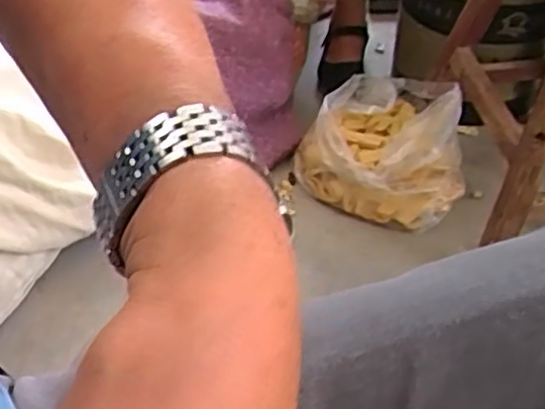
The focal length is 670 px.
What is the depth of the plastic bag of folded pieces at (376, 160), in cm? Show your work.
Edges: (293, 156), (461, 155)
True size ≈ 26.1 cm
Apparent size = √((461 − 293)² + (156 − 155)²) = 168 px
Depth = focal length × true size ÷ apparent size = 670 × 26.1 ÷ 168 = 104.1 cm
